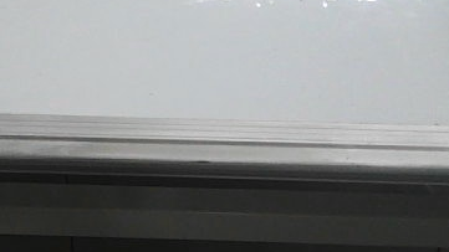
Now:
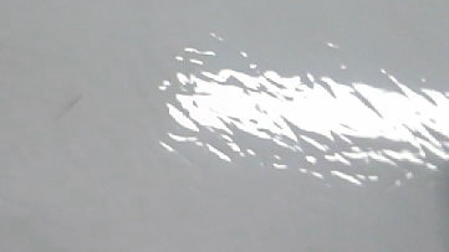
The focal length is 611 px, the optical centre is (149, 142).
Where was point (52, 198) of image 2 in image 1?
out of view
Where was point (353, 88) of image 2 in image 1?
out of view
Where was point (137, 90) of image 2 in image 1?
out of view
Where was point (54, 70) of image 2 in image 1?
out of view
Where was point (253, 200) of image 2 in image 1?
out of view
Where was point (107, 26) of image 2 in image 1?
out of view
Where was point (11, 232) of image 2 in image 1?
out of view
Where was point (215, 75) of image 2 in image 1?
out of view
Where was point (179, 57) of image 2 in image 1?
out of view
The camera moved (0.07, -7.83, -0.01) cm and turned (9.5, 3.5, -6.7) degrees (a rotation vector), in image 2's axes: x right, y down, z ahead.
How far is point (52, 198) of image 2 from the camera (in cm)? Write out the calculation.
In image 1: out of view, so can't triangulate
Depth by eye ≈ 27.0 cm
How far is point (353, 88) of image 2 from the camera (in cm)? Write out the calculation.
In image 1: out of view, so can't triangulate
Depth by eye ≈ 29.4 cm
